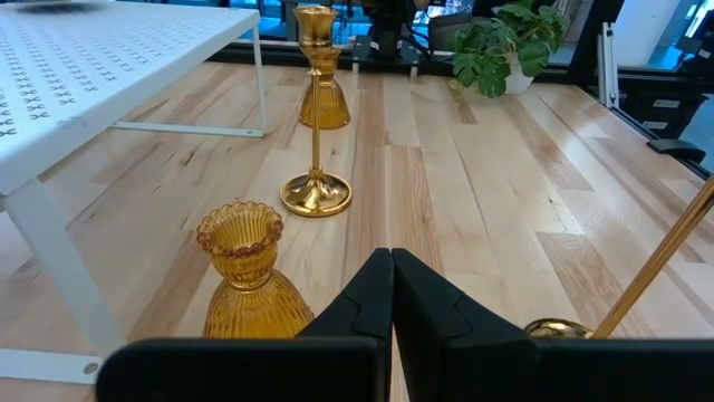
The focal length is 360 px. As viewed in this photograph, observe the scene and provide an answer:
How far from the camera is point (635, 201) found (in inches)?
14.98

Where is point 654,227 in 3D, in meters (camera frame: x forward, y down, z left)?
(0.346, 0.021, -0.285)

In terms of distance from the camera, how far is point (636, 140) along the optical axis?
510 millimetres

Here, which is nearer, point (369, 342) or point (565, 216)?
point (369, 342)

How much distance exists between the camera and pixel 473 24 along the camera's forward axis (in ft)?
1.964

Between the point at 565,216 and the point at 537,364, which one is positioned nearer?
the point at 537,364

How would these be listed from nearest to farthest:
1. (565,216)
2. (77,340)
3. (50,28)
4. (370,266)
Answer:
(370,266)
(77,340)
(50,28)
(565,216)

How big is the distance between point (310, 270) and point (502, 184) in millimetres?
237

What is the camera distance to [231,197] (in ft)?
1.151

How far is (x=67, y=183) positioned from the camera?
1.164 ft

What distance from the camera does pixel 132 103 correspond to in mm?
187

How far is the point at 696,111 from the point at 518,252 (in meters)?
0.711

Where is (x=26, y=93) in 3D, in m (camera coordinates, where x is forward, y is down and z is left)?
(0.173, -0.054, 0.161)

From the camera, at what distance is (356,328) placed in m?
0.061

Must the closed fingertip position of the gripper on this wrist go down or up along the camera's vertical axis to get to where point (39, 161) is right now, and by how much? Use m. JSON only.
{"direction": "up", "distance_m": 0.036}

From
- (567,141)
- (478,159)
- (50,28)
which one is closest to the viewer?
(50,28)

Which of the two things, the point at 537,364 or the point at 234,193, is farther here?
the point at 234,193

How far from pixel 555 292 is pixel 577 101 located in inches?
19.55

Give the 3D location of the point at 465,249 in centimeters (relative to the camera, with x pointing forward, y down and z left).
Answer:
(30.8, 3.7, -9.1)

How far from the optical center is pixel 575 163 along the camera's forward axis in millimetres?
442

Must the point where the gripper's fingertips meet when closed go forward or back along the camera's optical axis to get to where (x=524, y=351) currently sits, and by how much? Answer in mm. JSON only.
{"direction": "back", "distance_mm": 73}

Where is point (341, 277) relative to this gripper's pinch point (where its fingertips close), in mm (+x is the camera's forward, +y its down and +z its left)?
(166, 35, 23)

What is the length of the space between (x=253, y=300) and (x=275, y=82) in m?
0.525

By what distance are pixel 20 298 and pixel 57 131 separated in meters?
0.173

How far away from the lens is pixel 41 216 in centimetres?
13.8

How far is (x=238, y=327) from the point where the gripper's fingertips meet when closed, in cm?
10.9

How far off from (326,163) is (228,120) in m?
0.178
